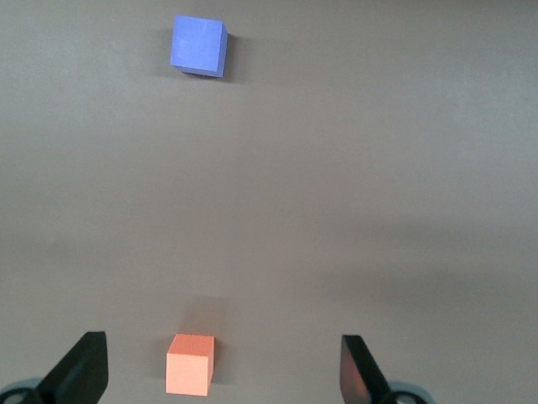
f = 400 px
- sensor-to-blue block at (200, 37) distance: 48.9 cm
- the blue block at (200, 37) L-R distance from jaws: left by 5.2 cm
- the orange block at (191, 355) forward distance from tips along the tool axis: 38.5 cm
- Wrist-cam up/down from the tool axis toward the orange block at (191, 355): down
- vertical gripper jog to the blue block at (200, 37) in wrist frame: up by 21.8 cm
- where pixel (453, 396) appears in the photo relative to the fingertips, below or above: below
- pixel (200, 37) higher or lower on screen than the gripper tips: higher
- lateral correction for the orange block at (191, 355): left
